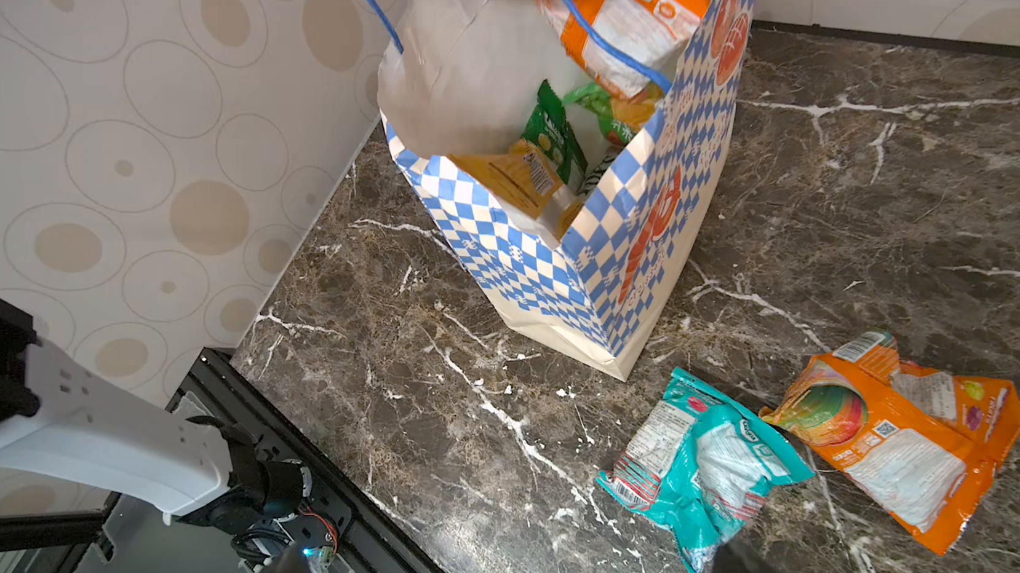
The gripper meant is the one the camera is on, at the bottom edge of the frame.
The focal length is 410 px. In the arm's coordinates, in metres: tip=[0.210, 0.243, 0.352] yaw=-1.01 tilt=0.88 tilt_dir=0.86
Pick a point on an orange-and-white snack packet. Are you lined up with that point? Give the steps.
Orange-and-white snack packet: pixel (622, 18)
Where the gripper would land if lowered straight down: (637, 520)
Gap right in the image ≈ 0.040 m (measured parallel to the ground, though from here the point appears left of the landing spot)
Gap up in the image ≈ 0.283 m
Image right, in the arm's axes = (cos(yaw), sin(yaw)) = (cos(-1.01), sin(-1.01)) = (0.532, -0.847)
Image up, in the arm's axes = (-sin(yaw), cos(yaw)) = (0.847, 0.532)
Move = gap right × image right + gap up × image up = 0.040 × (0.532, -0.847) + 0.283 × (0.847, 0.532) = (0.261, 0.117) m
Target = tip + move = (0.210, 0.243) + (0.261, 0.117) = (0.471, 0.360) m
Length of the move = √(0.261² + 0.117²) = 0.286 m
Lined up (within 0.02 m)? 0.286 ≥ 0.02, so no
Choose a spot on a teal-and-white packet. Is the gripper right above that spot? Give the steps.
Teal-and-white packet: pixel (705, 471)
Where the gripper would land if lowered straight down: (637, 520)
Gap right in the image ≈ 0.064 m
Gap up in the image ≈ 0.038 m
Image right, in the arm's axes = (cos(yaw), sin(yaw)) = (cos(-1.01), sin(-1.01)) = (0.532, -0.847)
Image up, in the arm's axes = (-sin(yaw), cos(yaw)) = (0.847, 0.532)
Move = gap right × image right + gap up × image up = 0.064 × (0.532, -0.847) + 0.038 × (0.847, 0.532) = (0.066, -0.034) m
Target = tip + move = (0.210, 0.243) + (0.066, -0.034) = (0.276, 0.209) m
Length of the move = √(0.066² + (-0.034)²) = 0.074 m
Lined up (within 0.02 m)? 0.074 ≥ 0.02, so no
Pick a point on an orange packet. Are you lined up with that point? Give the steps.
Orange packet: pixel (896, 439)
Where the gripper would land if lowered straight down: (637, 520)
Gap right in the image ≈ 0.195 m
Gap up in the image ≈ 0.056 m
Image right, in the arm's axes = (cos(yaw), sin(yaw)) = (cos(-1.01), sin(-1.01)) = (0.532, -0.847)
Image up, in the arm's axes = (-sin(yaw), cos(yaw)) = (0.847, 0.532)
Move = gap right × image right + gap up × image up = 0.195 × (0.532, -0.847) + 0.056 × (0.847, 0.532) = (0.151, -0.135) m
Target = tip + move = (0.210, 0.243) + (0.151, -0.135) = (0.361, 0.108) m
Length of the move = √(0.151² + (-0.135)²) = 0.203 m
Lined up (within 0.02 m)? 0.203 ≥ 0.02, so no
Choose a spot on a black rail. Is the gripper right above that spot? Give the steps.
Black rail: pixel (408, 548)
Where the gripper would land if lowered straight down: (637, 520)
Gap right in the image ≈ -0.251 m
Gap up in the image ≈ -0.031 m
Image right, in the arm's axes = (cos(yaw), sin(yaw)) = (cos(-1.01), sin(-1.01)) = (0.532, -0.847)
Image up, in the arm's axes = (-sin(yaw), cos(yaw)) = (0.847, 0.532)
Move = gap right × image right + gap up × image up = -0.251 × (0.532, -0.847) + (-0.031) × (0.847, 0.532) = (-0.160, 0.196) m
Target = tip + move = (0.210, 0.243) + (-0.160, 0.196) = (0.050, 0.439) m
Length of the move = √((-0.160)² + 0.196²) = 0.253 m
Lined up (within 0.02 m)? 0.253 ≥ 0.02, so no
